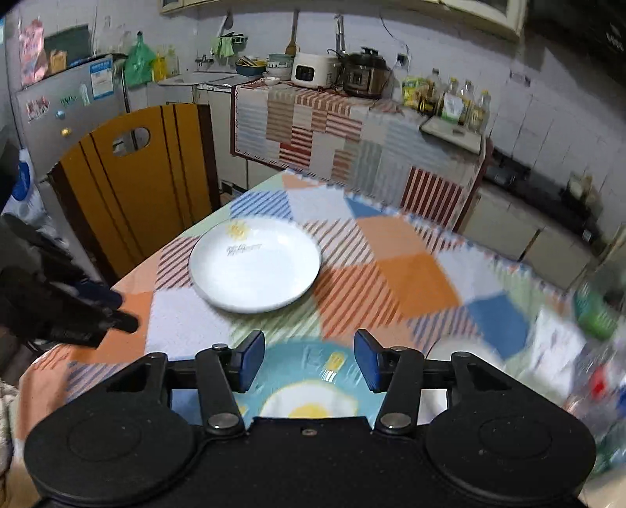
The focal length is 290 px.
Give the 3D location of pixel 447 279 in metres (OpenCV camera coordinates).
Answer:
(0.249, 0.014, 0.482)

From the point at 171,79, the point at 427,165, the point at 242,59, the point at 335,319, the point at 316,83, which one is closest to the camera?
the point at 335,319

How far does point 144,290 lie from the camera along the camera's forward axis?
0.42 m

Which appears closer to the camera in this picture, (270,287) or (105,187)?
(270,287)

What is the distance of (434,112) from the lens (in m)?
1.25

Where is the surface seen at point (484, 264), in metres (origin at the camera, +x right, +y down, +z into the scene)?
(0.358, -0.015, 0.517)

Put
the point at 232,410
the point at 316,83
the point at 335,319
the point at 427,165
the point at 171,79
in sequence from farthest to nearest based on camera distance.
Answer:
the point at 171,79 → the point at 316,83 → the point at 427,165 → the point at 335,319 → the point at 232,410

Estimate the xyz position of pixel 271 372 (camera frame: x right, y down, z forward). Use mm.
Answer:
(-43, 118, 325)

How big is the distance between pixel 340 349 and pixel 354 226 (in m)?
0.29

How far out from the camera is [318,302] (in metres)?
0.43

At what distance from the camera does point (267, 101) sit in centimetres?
136.5

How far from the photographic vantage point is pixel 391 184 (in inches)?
51.89

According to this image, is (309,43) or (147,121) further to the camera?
(309,43)

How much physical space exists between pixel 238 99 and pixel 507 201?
4.935 ft

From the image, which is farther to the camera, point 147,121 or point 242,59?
point 242,59

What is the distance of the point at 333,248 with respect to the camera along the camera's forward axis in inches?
20.34

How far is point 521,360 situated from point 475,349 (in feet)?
0.46

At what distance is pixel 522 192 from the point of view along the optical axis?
1013 millimetres

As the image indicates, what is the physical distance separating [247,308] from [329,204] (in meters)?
0.33

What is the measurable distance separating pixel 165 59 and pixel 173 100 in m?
0.50

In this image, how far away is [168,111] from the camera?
0.54m

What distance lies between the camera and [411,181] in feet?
4.10

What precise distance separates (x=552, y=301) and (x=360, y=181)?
43.42 inches
